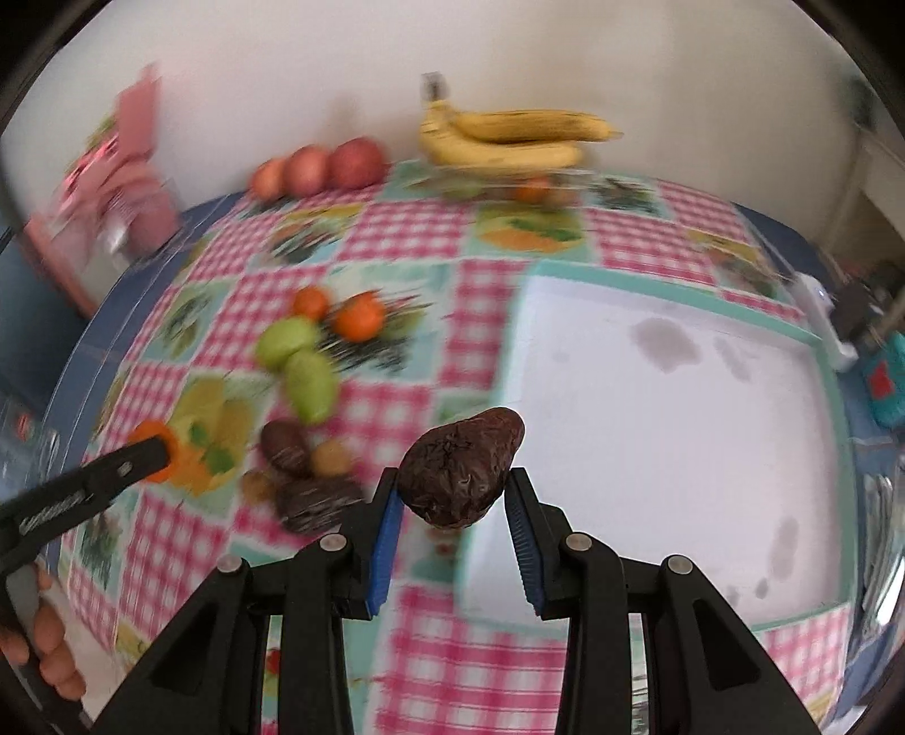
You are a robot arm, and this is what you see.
If this photo were mirrored side-to-side, on which side of centre would the white tray at (x=683, y=417) be: right or left? Format: JSON
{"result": "left"}
In a list sorted by decreasing x-coordinate, would an object exactly at the image centre come before or after the white tray at (x=683, y=417)? Format: JSON
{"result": "after"}
